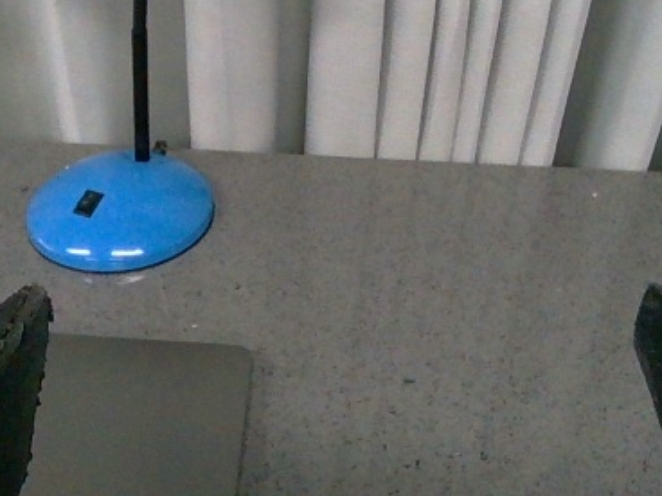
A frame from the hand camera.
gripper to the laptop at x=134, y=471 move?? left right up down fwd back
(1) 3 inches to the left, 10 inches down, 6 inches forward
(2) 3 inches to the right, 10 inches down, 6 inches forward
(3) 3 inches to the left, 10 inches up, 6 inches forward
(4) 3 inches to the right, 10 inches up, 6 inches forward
1
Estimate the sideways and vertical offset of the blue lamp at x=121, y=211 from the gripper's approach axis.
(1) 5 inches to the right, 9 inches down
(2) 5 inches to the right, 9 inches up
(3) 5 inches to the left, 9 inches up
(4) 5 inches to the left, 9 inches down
4
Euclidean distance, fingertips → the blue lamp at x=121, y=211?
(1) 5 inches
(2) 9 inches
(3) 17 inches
3
